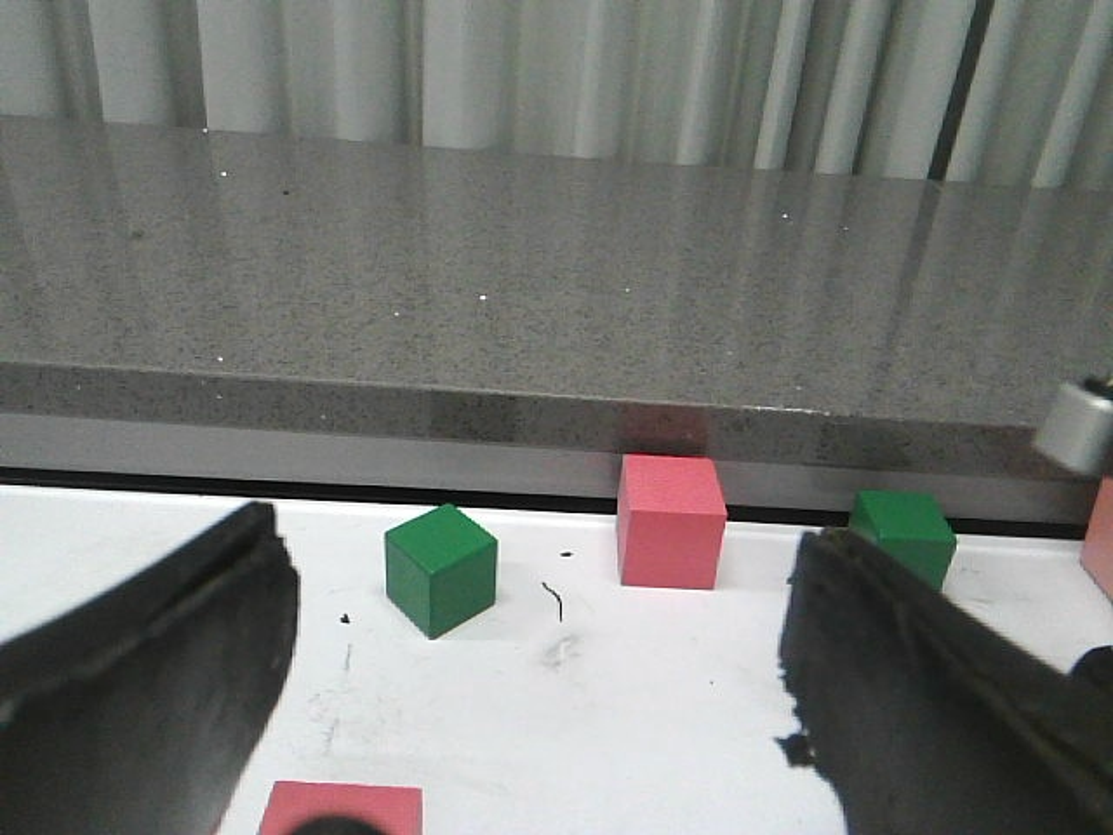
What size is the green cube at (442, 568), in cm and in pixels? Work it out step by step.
True size: about 7.6 cm
Opposite edges: (388, 596), (496, 542)
Size in the image = sqrt((496 - 388)^2 + (596 - 542)^2) = 121 px
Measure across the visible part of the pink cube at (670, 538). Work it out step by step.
True size: about 8.2 cm
Opposite edges: (667, 587), (675, 459)
Size in the image = sqrt((675 - 667)^2 + (587 - 459)^2) = 128 px
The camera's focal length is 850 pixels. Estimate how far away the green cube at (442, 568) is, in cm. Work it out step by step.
Depth = focal length * true size / size in the image = 850 * 7.6 / 121 = 53.4 cm
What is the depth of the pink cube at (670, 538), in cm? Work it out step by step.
Depth = focal length * true size / size in the image = 850 * 8.2 / 128 = 54.5 cm
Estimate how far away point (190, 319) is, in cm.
62.9
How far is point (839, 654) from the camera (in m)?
0.096
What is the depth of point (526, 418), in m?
0.574
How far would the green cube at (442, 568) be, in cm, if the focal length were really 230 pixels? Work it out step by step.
Depth = focal length * true size / size in the image = 230 * 7.6 / 121 = 14.4 cm
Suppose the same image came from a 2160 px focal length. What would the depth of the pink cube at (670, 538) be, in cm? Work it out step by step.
Depth = focal length * true size / size in the image = 2160 * 8.2 / 128 = 138.4 cm
